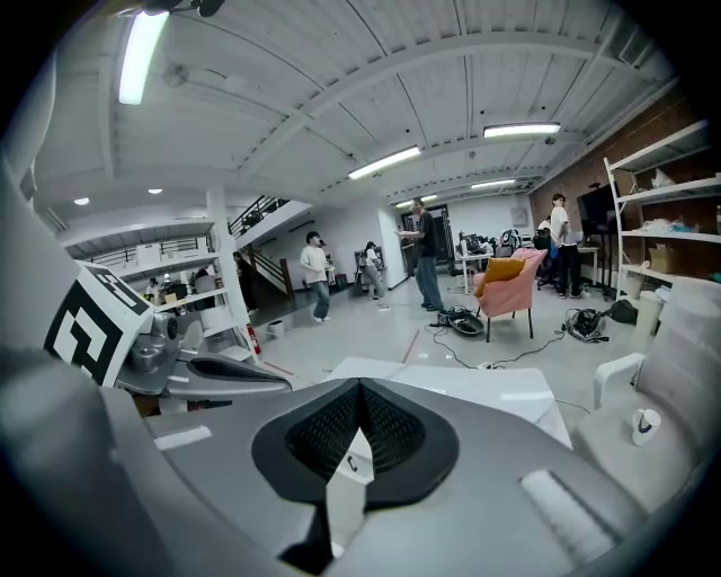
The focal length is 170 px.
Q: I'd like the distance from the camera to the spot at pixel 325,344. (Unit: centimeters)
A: 223.1
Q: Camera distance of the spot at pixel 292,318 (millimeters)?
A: 3117
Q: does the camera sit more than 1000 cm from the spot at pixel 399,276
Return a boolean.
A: false
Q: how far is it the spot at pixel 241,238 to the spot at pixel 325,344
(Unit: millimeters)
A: 5978
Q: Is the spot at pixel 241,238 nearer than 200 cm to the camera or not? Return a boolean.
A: false
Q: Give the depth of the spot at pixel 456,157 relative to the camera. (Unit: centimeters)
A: 277.0
